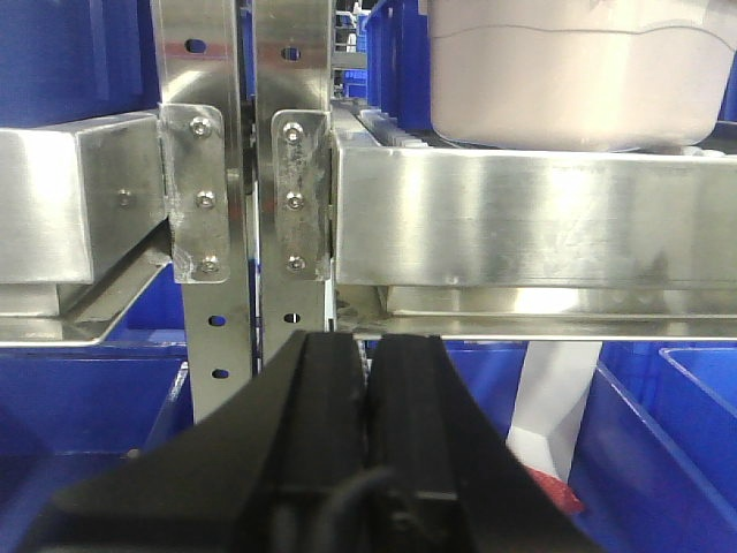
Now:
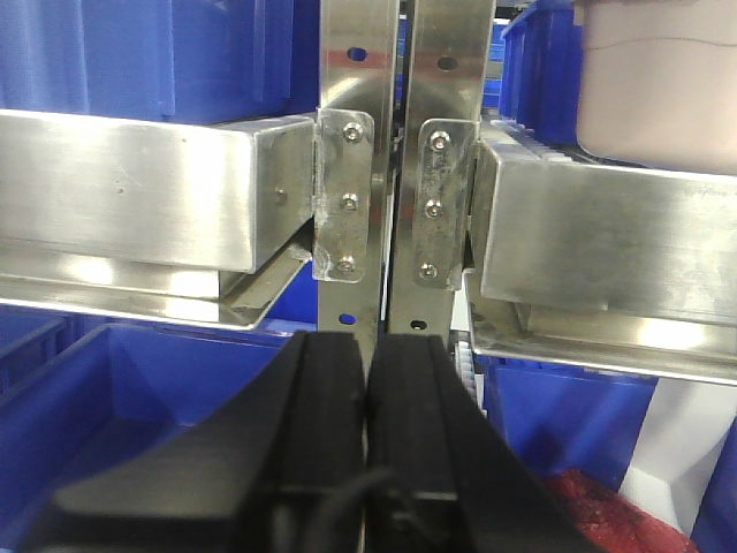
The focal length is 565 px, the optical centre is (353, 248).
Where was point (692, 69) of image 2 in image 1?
[523, 54]
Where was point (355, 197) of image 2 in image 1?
[211, 194]
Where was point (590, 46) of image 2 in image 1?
[434, 35]
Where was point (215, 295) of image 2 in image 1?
[56, 311]
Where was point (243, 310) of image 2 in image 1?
[88, 324]
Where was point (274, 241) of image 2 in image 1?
[118, 247]
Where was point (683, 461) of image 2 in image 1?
[556, 415]
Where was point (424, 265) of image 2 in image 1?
[291, 258]
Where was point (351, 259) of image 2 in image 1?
[214, 259]
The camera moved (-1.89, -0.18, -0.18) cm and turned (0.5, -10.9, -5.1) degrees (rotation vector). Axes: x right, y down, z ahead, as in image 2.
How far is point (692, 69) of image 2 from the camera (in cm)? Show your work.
In image 1: (523, 54)
Lens distortion: small
Corrected for the turn = (523, 54) rotated by (-0.5, 10.9, 5.1) degrees = (667, 66)
Shift in x = 667 - 692 = -25 px
Pixels from centre = 667 - 353 = 314 px
Depth = (focal length × move right - pixels from centre × move ahead) / shift = (565 × (-1.89) - 314 × (-0.18)) / (-25) = (-1067.85 - (-56.52)) / (-25) = -1011.33 / (-25) = 40.5 cm
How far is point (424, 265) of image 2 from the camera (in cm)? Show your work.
In image 1: (291, 258)
Lens distortion: small
Corrected for the turn = (291, 258) rotated by (-0.5, 10.9, 5.1) degrees = (398, 262)
Shift in x = 398 - 424 = -26 px
Pixels from centre = 398 - 353 = 45 px
Depth = (focal length × move right - pixels from centre × move ahead) / shift = (565 × (-1.89) - 45 × (-0.18)) / (-26) = (-1067.85 - (-8.1)) / (-26) = -1059.75 / (-26) = 40.8 cm
